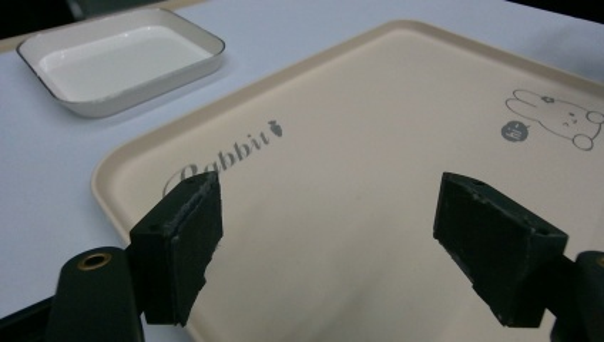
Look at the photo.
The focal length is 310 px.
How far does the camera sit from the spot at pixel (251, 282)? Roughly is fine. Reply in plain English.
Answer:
The spot at pixel (251, 282) sits about 16 cm away.
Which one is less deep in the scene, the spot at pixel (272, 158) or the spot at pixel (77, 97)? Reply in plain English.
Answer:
The spot at pixel (272, 158) is the nearer one.
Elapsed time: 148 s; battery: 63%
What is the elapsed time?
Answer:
148 s
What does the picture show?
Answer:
A robot gripper's two dark jaws are held over a beige tray with a printed rabbit design, with a smaller white tray nearby.
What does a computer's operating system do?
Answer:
It manages the computer's hardware and lets other programs run.
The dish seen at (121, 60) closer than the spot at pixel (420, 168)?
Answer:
no
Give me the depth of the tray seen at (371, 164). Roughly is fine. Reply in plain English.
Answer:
22 cm.
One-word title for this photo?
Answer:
Trays
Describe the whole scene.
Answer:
A large beige tray with rounded corners lies on a pale surface, printed with the word "Rabbit" and a cartoon bunny. A smaller white tray with a dark rim sits behind it at the upper left. Two black gripper jaws reach in from the left and right, and nothing is held between them.
